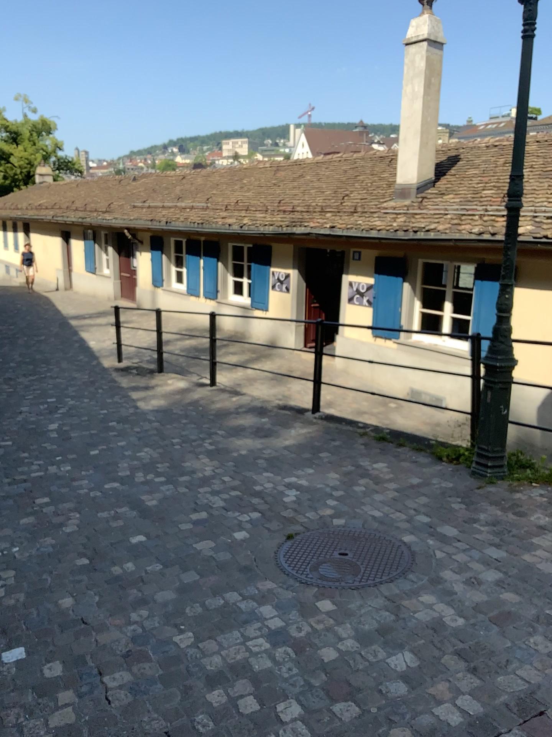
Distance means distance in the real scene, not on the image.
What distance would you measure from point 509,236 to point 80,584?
10.9 feet

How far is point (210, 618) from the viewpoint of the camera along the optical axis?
8.95 ft

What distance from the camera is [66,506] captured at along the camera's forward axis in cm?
414

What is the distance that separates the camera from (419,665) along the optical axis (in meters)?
2.36

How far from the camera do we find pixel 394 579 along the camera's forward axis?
9.87ft

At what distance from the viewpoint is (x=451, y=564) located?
3127 millimetres

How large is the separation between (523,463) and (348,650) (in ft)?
8.78

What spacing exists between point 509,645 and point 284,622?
917 millimetres

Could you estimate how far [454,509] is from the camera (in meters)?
3.83

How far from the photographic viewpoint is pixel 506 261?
162 inches

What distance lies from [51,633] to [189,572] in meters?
0.72

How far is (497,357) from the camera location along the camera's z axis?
4.29 metres

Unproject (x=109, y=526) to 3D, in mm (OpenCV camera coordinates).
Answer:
(-1029, 982, 3783)

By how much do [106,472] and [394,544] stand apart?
2.42m

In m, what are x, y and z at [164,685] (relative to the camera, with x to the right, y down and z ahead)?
(-0.43, 1.20, 2.32)

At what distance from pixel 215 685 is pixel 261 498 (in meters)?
1.93

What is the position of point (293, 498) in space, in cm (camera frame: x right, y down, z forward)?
(11, 89, 419)

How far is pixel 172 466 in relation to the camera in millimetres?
4930
